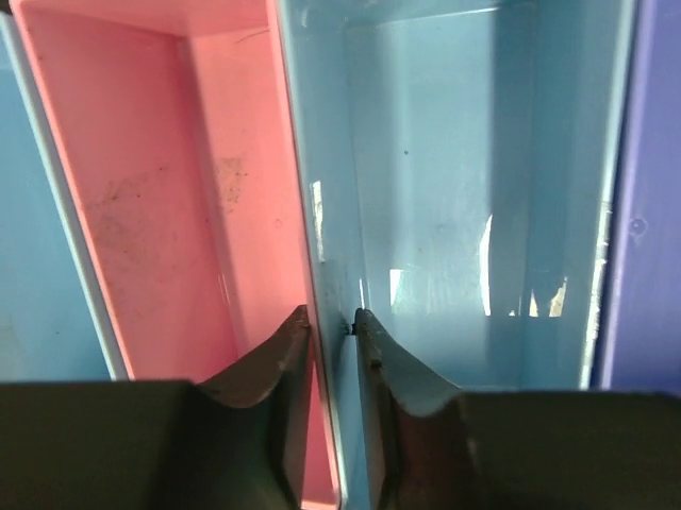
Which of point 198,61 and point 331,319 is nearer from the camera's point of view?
point 331,319

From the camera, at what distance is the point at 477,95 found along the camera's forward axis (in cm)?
15.6

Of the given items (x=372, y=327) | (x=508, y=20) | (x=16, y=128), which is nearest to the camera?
(x=372, y=327)

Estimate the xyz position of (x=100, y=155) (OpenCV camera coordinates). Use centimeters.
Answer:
(-7.9, -3.4, 13.4)

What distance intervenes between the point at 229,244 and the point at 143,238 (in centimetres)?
4.9

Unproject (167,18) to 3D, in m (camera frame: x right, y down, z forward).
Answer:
(-0.062, -0.085, 0.145)

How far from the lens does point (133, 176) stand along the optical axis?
0.147 meters

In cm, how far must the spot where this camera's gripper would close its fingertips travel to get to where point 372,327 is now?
3.4

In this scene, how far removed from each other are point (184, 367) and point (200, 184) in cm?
8.1

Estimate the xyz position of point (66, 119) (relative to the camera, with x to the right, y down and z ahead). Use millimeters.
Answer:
(-82, -42, 122)

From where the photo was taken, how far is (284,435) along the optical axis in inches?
2.78

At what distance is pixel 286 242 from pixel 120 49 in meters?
0.096

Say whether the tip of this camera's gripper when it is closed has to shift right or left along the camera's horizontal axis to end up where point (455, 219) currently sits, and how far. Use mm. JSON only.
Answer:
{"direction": "right", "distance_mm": 49}

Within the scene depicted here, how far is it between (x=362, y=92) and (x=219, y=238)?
0.093 m

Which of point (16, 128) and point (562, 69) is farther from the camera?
point (16, 128)

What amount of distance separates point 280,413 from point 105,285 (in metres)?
0.100

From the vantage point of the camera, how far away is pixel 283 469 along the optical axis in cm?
7.0

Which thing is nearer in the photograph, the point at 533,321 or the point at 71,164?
the point at 71,164

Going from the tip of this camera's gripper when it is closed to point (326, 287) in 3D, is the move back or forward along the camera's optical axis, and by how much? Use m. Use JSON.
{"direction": "back", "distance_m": 0.021}

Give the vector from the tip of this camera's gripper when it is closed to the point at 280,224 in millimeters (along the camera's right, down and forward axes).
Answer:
(-26, -35, 39)

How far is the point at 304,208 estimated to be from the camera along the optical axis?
0.112m

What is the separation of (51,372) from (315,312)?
0.736 ft

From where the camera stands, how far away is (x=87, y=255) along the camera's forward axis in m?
0.132

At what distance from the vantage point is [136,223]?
14.9 cm

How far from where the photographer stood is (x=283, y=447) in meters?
0.070

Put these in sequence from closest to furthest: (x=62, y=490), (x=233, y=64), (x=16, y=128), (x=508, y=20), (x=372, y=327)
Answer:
(x=62, y=490), (x=372, y=327), (x=508, y=20), (x=233, y=64), (x=16, y=128)

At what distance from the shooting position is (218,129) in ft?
0.590
